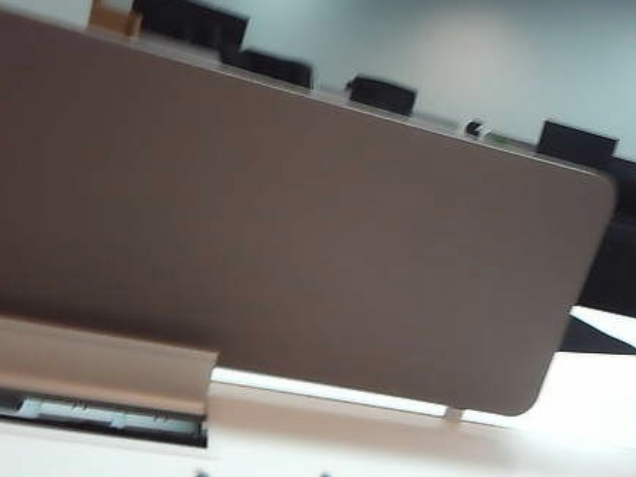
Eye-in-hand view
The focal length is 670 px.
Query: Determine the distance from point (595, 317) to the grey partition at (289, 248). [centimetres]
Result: Approximately 113.5 centimetres.
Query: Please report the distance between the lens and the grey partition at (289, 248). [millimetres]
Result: Approximately 731 millimetres.
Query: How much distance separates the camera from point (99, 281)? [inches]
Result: Approximately 27.8 inches.
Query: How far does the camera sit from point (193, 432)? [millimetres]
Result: Approximately 668 millimetres.
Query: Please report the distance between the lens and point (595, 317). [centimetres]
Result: Approximately 160.6 centimetres.
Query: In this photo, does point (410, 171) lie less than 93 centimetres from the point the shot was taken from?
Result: Yes.
